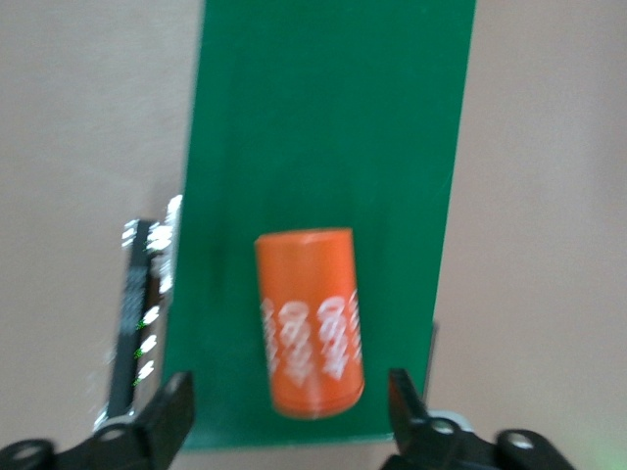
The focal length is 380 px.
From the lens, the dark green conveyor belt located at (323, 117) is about 20.1 cm away.
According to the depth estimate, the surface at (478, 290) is 32.0 cm from the camera.
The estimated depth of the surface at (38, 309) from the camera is 23.4 cm.
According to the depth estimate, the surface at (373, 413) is 22.4 cm from the camera.
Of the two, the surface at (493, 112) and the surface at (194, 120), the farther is the surface at (493, 112).
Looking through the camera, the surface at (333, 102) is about 20.1 cm away.
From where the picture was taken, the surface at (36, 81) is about 22.6 cm away.
